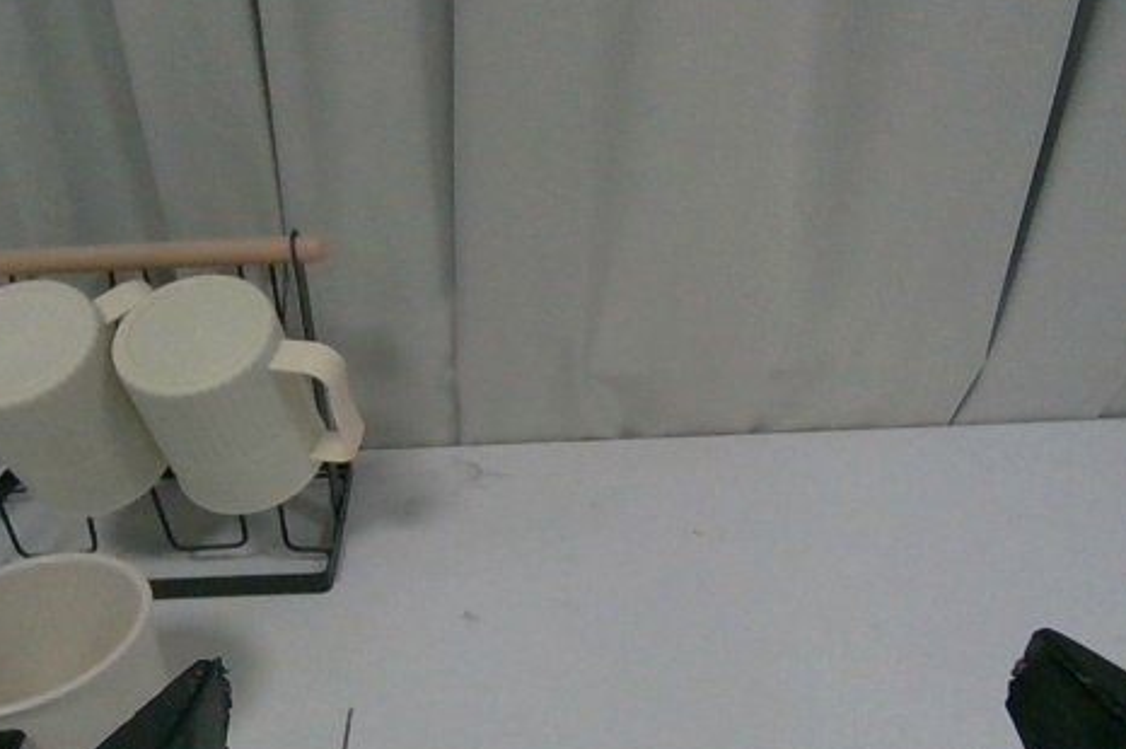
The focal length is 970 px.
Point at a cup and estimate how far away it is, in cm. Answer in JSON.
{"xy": [216, 378], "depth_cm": 42.1}
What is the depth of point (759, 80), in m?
0.506
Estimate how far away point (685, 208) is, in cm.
54.5
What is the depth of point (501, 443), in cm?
65.0
